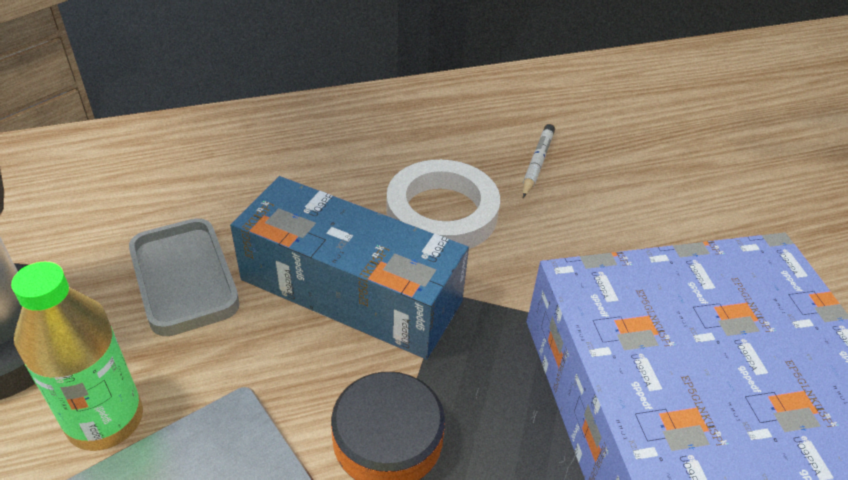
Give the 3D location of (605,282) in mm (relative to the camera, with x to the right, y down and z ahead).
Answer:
(145, 34, 596)

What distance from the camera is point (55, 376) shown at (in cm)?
49.4

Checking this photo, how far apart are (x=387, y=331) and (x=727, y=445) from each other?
27.6cm

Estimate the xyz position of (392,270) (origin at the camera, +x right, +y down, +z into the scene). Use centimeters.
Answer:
(-2.6, 2.5, 60.7)

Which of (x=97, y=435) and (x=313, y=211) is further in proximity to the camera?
(x=313, y=211)

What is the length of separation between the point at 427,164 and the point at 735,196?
1.100 ft

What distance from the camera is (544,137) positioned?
84.4 cm

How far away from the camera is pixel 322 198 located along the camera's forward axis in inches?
26.18

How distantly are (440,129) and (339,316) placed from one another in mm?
306

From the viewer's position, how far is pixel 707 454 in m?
0.491

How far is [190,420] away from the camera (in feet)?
1.869

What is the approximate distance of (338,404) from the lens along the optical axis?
559 millimetres

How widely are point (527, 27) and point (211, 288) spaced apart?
2.112 metres

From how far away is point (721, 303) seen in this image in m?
0.586

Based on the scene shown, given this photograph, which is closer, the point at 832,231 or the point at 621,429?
the point at 621,429

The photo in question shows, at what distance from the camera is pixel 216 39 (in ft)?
7.940

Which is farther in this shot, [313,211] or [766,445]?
[313,211]

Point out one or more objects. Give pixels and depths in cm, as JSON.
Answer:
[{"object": "tray", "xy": [183, 277], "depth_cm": 68.5}, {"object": "bottle", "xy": [74, 359], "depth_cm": 48.9}]
